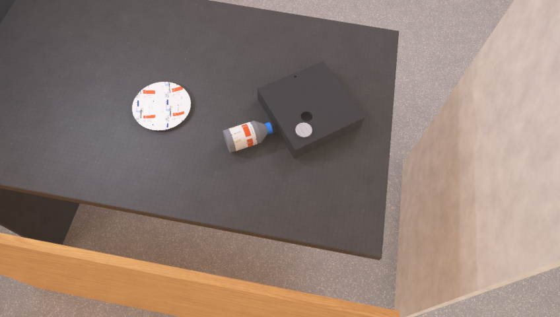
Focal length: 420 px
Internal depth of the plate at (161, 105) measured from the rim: 0.5 inches
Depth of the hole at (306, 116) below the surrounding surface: 0.6 inches
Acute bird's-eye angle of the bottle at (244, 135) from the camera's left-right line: 21°
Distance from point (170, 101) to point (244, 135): 10.4 inches
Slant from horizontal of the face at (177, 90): 23°
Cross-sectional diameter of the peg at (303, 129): 1.7 inches
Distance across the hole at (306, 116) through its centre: 1.2 inches
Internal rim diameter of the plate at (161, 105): 6.1 inches
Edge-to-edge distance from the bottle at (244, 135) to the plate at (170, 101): 4.7 inches
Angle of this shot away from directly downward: 26°
